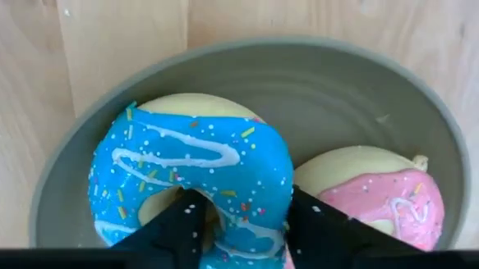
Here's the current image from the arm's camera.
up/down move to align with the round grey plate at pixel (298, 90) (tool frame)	3.8 cm up
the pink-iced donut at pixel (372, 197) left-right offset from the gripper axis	5.0 cm right
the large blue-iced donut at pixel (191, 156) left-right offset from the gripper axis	1.9 cm left
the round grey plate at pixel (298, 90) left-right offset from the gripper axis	2.5 cm right
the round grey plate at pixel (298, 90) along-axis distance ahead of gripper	2.3 cm
